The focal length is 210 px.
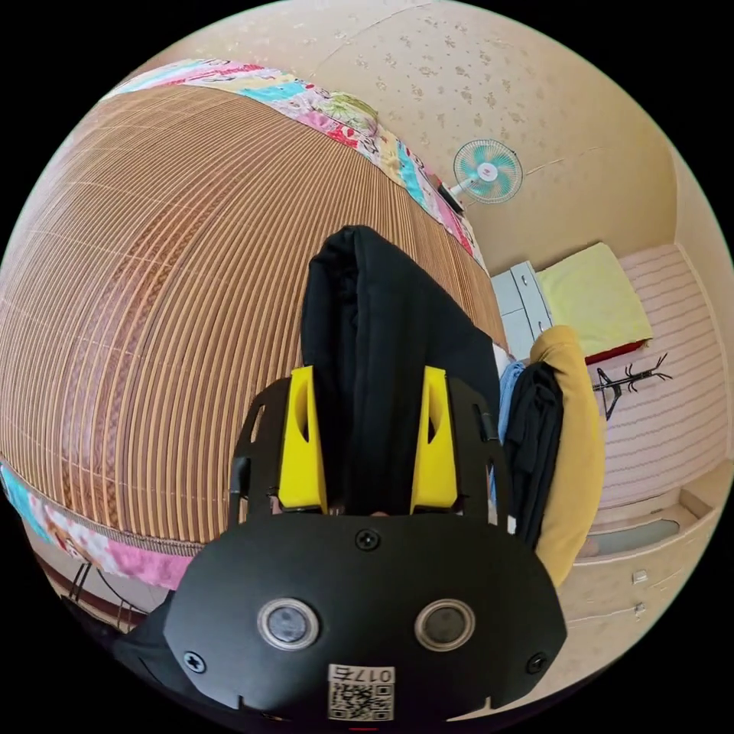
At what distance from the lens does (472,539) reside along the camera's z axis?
4.3 cm

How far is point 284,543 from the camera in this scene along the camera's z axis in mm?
43

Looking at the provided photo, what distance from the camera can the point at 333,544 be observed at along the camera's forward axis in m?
0.043

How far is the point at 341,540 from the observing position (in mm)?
44

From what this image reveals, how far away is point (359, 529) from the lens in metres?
0.047

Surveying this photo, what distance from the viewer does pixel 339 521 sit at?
0.158 ft

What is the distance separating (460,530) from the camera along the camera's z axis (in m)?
0.044
